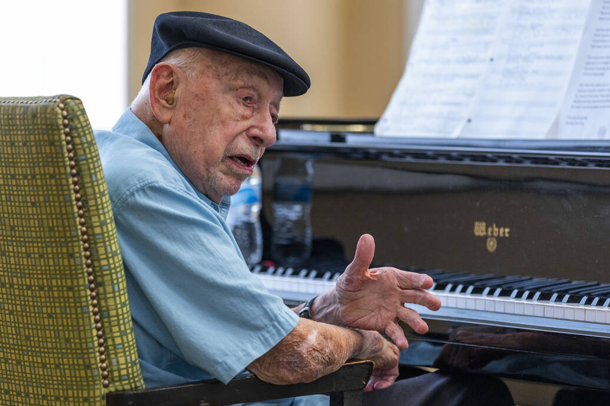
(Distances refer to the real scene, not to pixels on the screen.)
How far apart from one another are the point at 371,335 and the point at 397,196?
1253mm

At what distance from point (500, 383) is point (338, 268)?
883 millimetres

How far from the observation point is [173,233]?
2.38m

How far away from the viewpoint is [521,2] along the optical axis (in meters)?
4.77

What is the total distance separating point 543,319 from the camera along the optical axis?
3.30 meters

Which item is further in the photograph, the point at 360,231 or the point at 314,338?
the point at 360,231

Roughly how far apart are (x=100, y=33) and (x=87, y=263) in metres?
5.13

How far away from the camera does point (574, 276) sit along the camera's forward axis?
12.0ft

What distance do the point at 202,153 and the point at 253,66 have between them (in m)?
0.18

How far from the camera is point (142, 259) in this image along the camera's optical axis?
94.6 inches

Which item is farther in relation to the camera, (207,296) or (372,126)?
(372,126)

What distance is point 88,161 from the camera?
220 cm

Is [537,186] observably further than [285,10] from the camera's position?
No

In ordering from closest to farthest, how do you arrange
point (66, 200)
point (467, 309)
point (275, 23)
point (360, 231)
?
point (66, 200), point (467, 309), point (360, 231), point (275, 23)

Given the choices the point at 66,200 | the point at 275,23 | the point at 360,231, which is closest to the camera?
the point at 66,200

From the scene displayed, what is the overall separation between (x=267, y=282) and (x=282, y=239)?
0.35 metres

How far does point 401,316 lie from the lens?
295 cm

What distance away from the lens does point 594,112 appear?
164 inches

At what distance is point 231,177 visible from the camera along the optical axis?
2.85m

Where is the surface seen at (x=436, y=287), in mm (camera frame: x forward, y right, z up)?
(3766, 312, -201)

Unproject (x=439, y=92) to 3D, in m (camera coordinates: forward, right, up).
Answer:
(4.77, 0.40, 0.33)

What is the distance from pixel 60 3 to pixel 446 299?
3658 mm

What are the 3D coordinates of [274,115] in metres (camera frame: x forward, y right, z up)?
(3.00, -0.06, 0.17)
